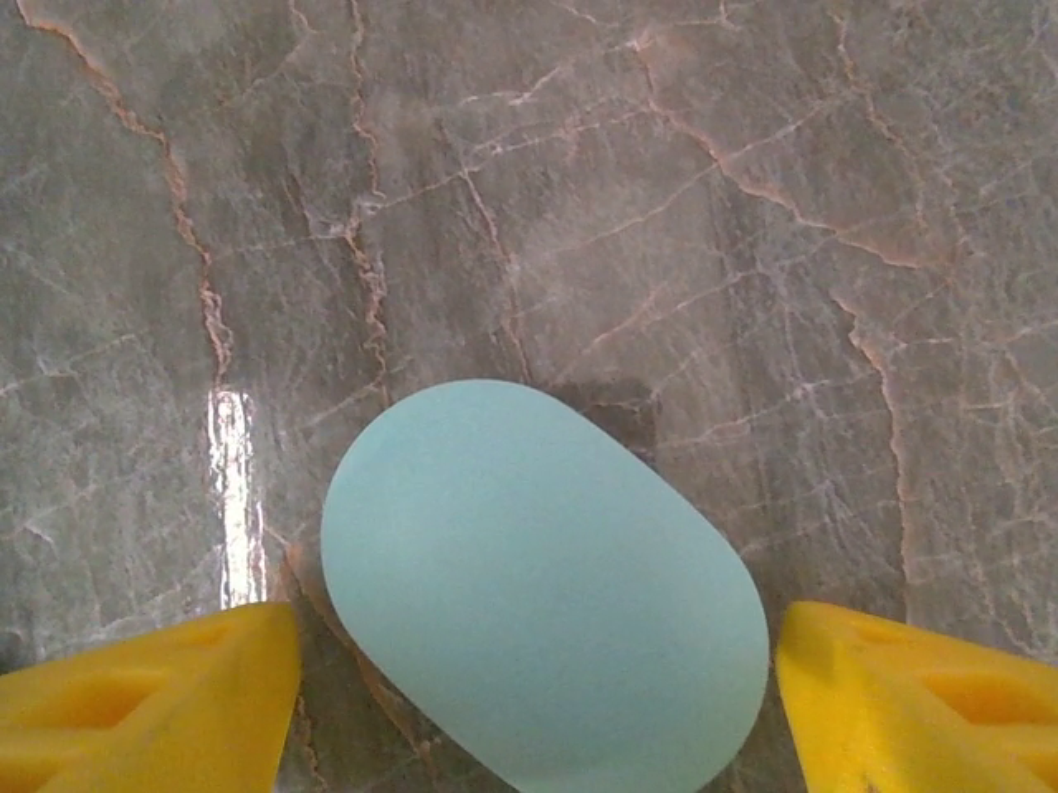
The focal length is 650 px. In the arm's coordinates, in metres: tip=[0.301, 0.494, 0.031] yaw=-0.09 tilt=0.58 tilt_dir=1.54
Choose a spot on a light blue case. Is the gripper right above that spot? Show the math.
Light blue case: at (538, 579)
Spot straight below the gripper: (538, 633)
Error right in the image ≈ 0.001 m
Error up in the image ≈ 0.010 m
Image right, in the arm's axes = (cos(yaw), sin(yaw)) = (cos(-0.09), sin(-0.09)) = (0.996, -0.090)
Image up, in the arm's axes = (-sin(yaw), cos(yaw)) = (0.090, 0.996)
Move = error right * image right + error up * image up = 0.001 * (0.996, -0.090) + 0.010 * (0.090, 0.996) = (0.002, 0.010) m
New position = tip + move = (0.301, 0.494) + (0.002, 0.010) = (0.303, 0.504) m
Distance to move = sqrt(0.002^2 + 0.010^2) = 0.010 m
Lined up (within 0.02 m)? 0.010 < 0.02, so yes
